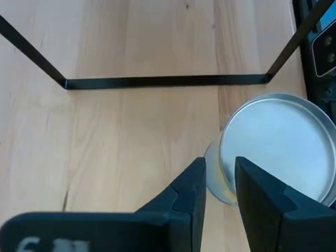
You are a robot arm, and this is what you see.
Only counting the approach direction, the silver lid at (279, 150) is forward of the fingertip plane by 1.6 cm.
To line up with the silver lid at (279, 150), the gripper must shift right.
In the gripper frame, the silver lid at (279, 150)'s up/down displacement from the approach line is 0.2 cm up.
